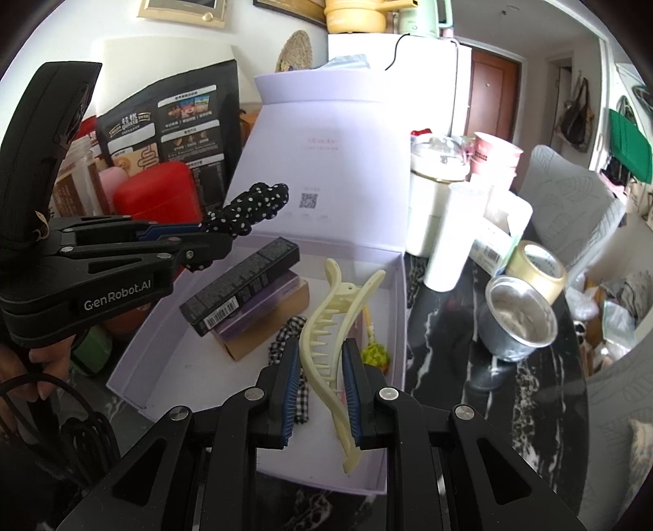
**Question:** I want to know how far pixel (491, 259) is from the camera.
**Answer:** The estimated depth of pixel (491, 259) from the camera is 30.0 centimeters.

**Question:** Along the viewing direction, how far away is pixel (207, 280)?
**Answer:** Pixel (207, 280) is at a depth of 27.8 centimeters.

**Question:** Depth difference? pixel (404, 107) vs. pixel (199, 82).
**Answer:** Behind pixel (199, 82), at a greater camera distance, sits pixel (404, 107), by 5.0 centimeters.

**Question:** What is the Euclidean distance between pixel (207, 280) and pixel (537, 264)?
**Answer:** The segment joining pixel (207, 280) and pixel (537, 264) has a length of 46.7 centimeters.

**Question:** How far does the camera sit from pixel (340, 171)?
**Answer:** The depth at pixel (340, 171) is 27.2 centimeters.

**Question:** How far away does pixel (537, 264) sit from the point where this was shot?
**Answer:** The z-distance from the camera to pixel (537, 264) is 27.8 centimeters.

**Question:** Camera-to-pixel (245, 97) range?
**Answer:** The picture puts pixel (245, 97) at a depth of 44.0 centimeters.

